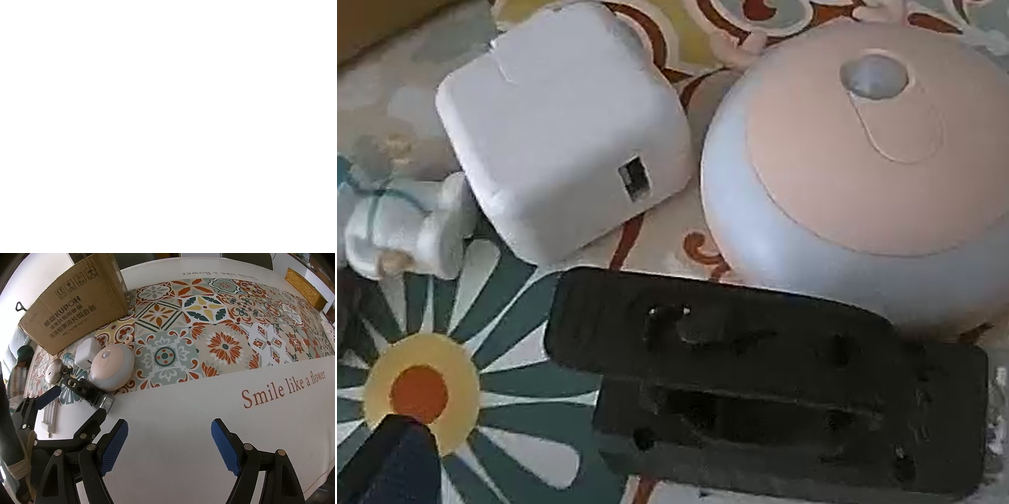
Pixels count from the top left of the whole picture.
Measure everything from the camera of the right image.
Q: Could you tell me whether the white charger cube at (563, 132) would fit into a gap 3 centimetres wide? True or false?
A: false
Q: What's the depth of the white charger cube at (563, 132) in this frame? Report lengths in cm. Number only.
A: 13.8
